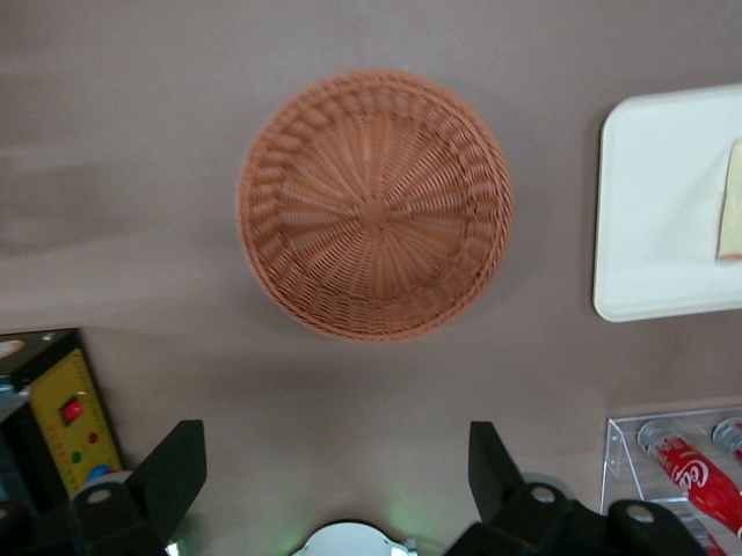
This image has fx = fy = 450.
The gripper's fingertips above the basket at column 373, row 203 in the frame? no
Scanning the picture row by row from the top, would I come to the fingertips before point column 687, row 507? yes
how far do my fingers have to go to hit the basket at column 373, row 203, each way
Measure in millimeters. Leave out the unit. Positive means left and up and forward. -14, +85, +370
